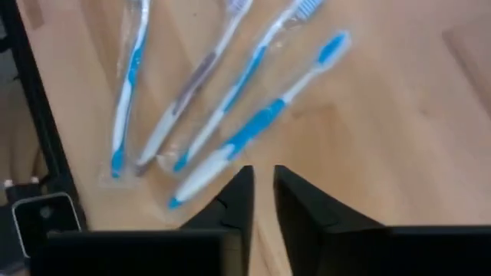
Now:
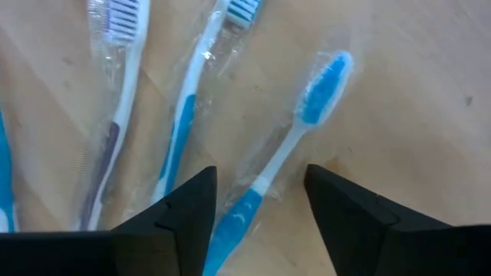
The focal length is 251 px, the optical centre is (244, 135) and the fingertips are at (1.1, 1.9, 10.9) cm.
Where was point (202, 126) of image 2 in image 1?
[263, 67]
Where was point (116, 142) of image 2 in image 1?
[212, 62]
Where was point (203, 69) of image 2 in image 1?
[277, 33]
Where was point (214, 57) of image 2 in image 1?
[284, 29]
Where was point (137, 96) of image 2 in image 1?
[231, 42]
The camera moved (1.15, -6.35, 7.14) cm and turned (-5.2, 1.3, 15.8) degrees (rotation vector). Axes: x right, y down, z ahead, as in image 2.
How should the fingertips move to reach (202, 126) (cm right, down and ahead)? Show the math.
Match in image 1: (263, 67)
Lens distortion: small
With the camera's turn undone = (263, 67) rotated by (5.2, -1.3, -15.8) degrees = (235, 40)
Disparity in y = 40 − 126 = -86 px
Pixels from centre = 40 − 135 = -95 px
Depth = (focal length × move down − pixels from centre × move ahead) / disparity = (251 × (-6.35) − (-95) × 7.14) / (-86) = (-1593.85 − (-678.3)) / (-86) = -915.55 / (-86) = 10.6 cm
Right of the camera = (x − centre x) × depth / focal length = (202 − 244) × 10.6 / 251 = -1.8 cm
Down from the camera = (y − centre y) × depth / focal length = (126 − 135) × 10.6 / 251 = -0.4 cm
From the fingertips = (right, down, depth) − fingertips = (-1.8, -0.4, 10.6) − (1.1, 1.9, 10.9) = (-2.9, -2.3, -0.3) cm
Between the fingers? no
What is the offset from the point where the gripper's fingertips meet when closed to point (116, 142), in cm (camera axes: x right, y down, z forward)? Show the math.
Match in image 1: (212, 62)
Lens distortion: small
With the camera's turn undone = (212, 62) rotated by (5.2, -1.3, -15.8) degrees = (183, 49)
Disparity in y = 49 − 142 = -93 px
Pixels from centre = 49 − 135 = -86 px
Depth = (focal length × move down − pixels from centre × move ahead) / disparity = (251 × (-6.35) − (-86) × 7.14) / (-93) = (-1593.85 − (-614.04)) / (-93) = -979.81 / (-93) = 10.5 cm
Right of the camera = (x − centre x) × depth / focal length = (116 − 244) × 10.5 / 251 = -5.4 cm
Down from the camera = (y − centre y) × depth / focal length = (142 − 135) × 10.5 / 251 = 0.3 cm
From the fingertips = (right, down, depth) − fingertips = (-5.4, 0.3, 10.5) − (1.1, 1.9, 10.9) = (-6.5, -1.6, -0.4) cm
Between the fingers? no
